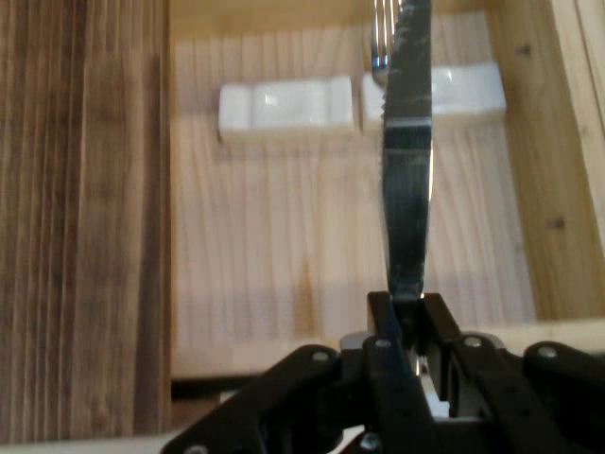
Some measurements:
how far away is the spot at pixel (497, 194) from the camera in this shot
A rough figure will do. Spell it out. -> Forty-two centimetres.
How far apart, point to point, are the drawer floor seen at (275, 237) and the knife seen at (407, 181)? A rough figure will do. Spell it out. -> Twenty-eight centimetres.
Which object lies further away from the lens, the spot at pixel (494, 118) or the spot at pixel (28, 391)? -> The spot at pixel (494, 118).
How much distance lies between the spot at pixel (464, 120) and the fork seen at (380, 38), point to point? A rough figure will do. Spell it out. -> Nine centimetres.
